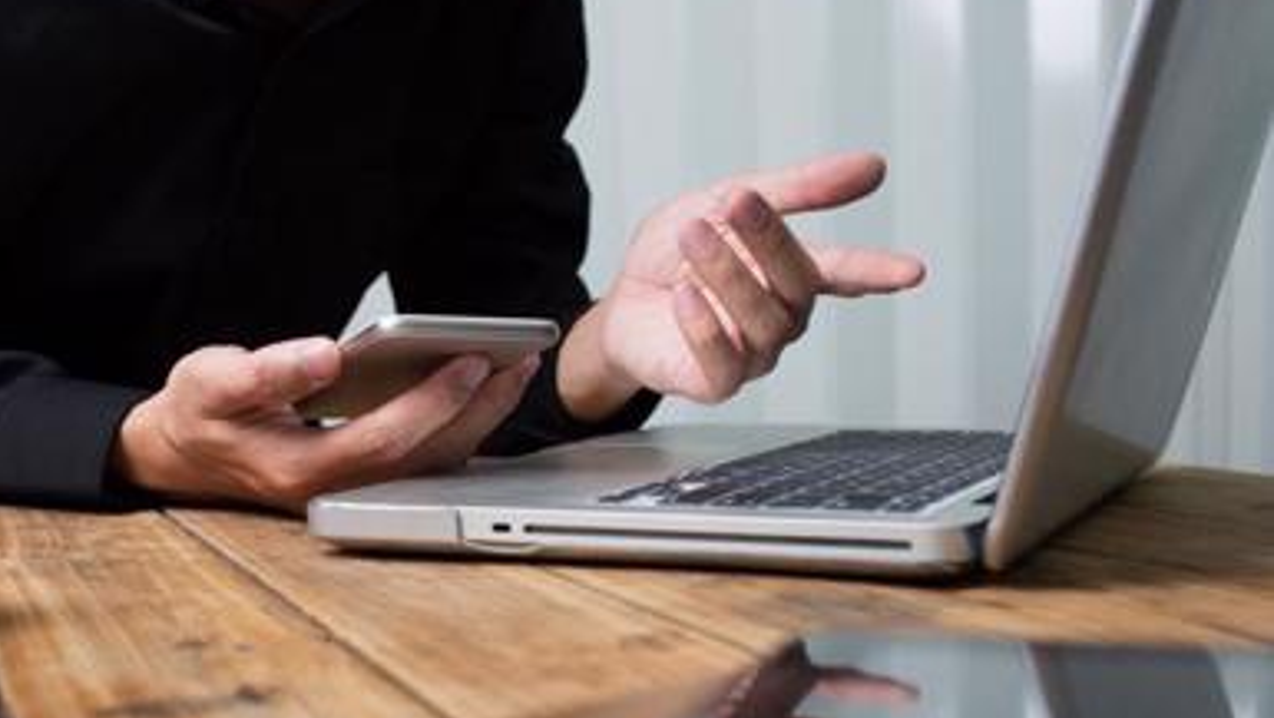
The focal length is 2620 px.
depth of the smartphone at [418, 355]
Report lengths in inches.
37.5 inches.
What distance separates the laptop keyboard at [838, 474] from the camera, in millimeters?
929 millimeters.
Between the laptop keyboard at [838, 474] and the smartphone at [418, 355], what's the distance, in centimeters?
15.7 centimeters.
